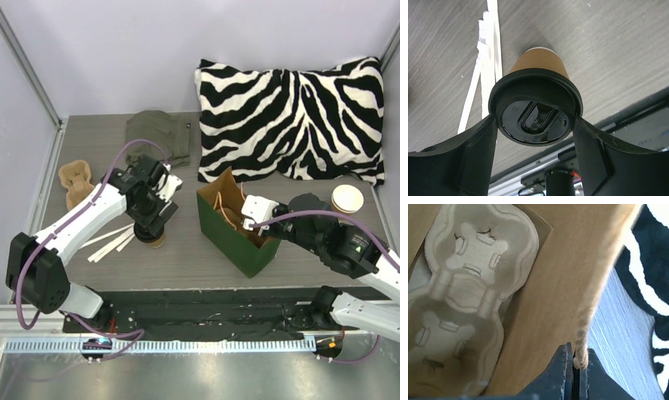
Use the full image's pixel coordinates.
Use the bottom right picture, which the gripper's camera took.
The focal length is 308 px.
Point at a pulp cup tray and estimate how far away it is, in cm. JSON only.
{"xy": [456, 285], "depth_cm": 26.2}
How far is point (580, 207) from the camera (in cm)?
26.2
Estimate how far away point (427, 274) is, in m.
0.263
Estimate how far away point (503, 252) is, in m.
0.280
